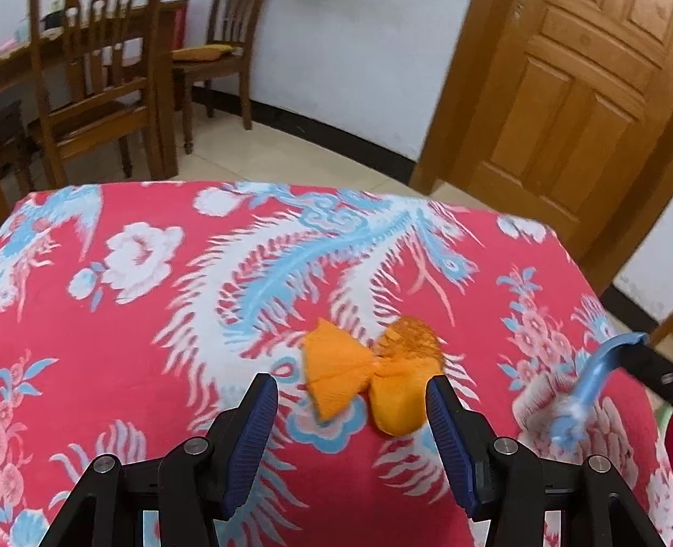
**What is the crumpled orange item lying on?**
It is lying on a red cloth with a blue and white pattern.

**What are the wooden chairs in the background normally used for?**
They are used for sitting on.

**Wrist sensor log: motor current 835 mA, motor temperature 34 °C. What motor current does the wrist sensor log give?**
835 mA

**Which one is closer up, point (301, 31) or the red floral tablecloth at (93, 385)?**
red floral tablecloth at (93, 385)

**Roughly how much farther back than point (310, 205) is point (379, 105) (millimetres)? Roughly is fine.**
1043

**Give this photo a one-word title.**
Gripper

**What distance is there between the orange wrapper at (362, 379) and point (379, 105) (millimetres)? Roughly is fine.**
1402

